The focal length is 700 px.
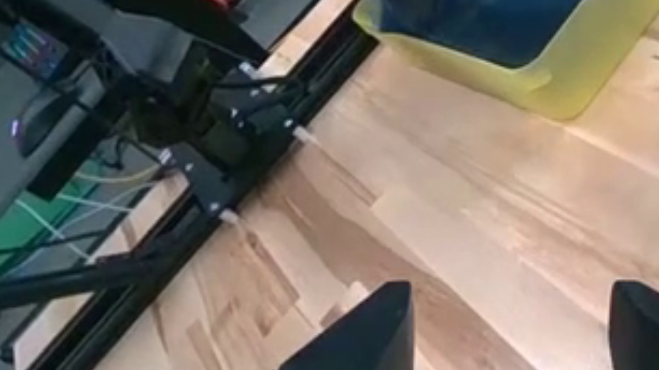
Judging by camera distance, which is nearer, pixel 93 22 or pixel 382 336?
pixel 382 336

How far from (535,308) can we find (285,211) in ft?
0.996

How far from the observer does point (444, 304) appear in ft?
1.504

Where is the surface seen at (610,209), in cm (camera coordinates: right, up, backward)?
(17.2, -1.5, -40.5)

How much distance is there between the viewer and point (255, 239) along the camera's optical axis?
669 millimetres

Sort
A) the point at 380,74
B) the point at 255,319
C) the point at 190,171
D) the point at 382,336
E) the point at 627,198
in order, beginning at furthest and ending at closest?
the point at 190,171 → the point at 380,74 → the point at 255,319 → the point at 627,198 → the point at 382,336

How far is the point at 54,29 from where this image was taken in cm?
61.3

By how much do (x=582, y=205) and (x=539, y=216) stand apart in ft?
0.100

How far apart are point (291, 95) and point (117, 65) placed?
17.6 cm

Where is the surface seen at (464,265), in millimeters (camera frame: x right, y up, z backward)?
(92, -55, -466)

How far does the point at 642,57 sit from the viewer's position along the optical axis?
1.492ft

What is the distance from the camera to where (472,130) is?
1.767 ft

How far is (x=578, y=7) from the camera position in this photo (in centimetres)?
42.8

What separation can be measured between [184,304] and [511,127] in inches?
14.10

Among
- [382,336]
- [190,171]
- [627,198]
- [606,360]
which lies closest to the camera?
[382,336]

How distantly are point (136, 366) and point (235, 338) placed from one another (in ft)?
0.441

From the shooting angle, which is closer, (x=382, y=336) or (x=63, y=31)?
(x=382, y=336)

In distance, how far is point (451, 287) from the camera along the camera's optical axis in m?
0.464

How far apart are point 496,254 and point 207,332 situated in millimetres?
293

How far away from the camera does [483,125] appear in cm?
53.2

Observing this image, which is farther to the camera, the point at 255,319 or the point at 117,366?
the point at 117,366

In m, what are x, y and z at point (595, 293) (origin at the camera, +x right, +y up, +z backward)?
(0.152, -0.063, -0.381)

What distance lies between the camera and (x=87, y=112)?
103.6cm
